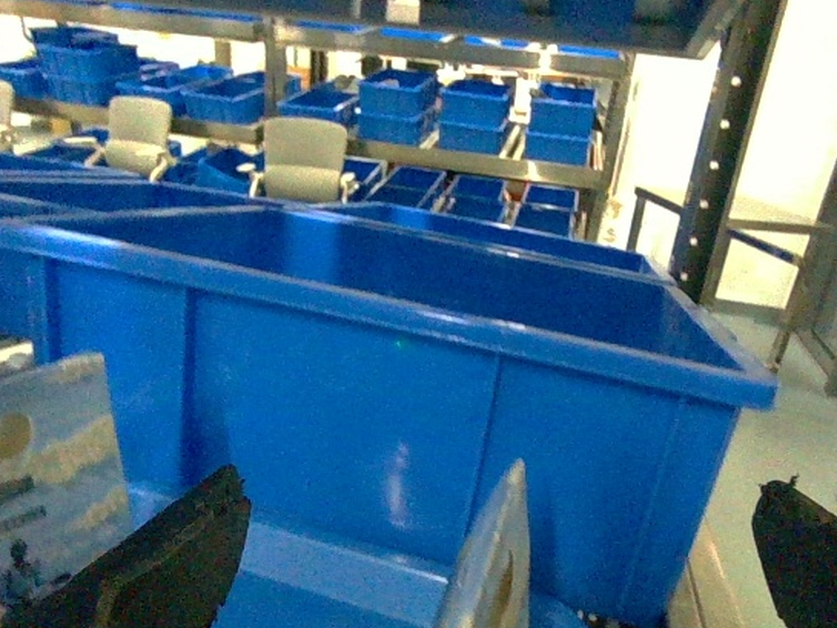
the blue bin @ [387, 381] sideways distance from gripper: left by 1.8 inches
gripper advance to level with the gift bag @ [481, 604]: 1.3 inches
approach-axis distance from the jaw tips to the blue bin @ [387, 381]: 8.5 inches
